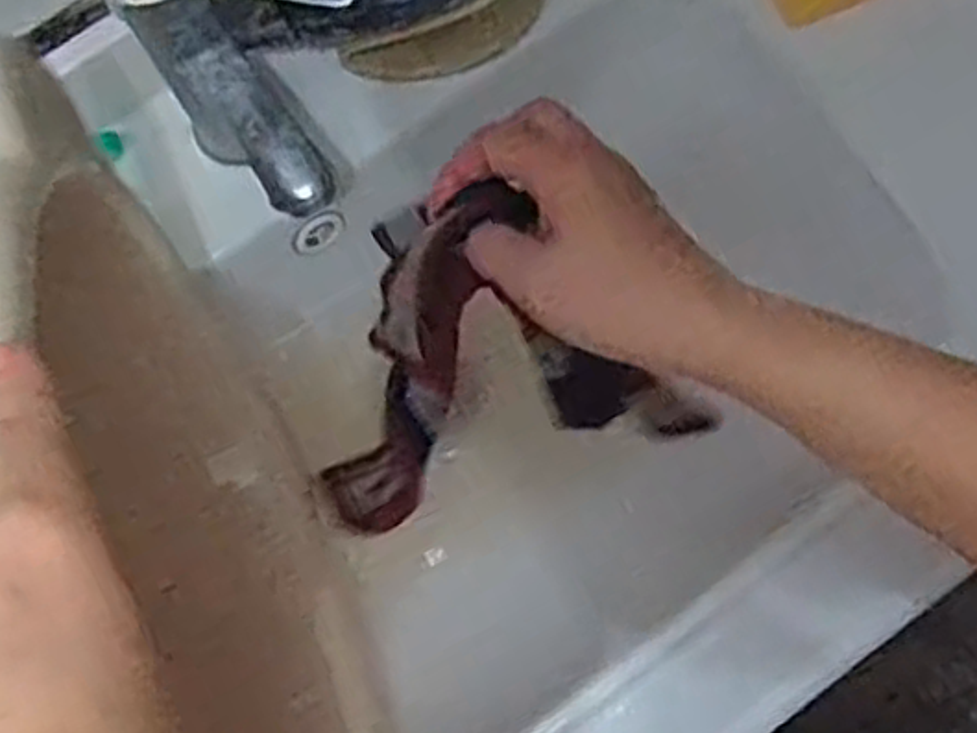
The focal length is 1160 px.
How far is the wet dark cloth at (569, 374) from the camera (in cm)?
53.5
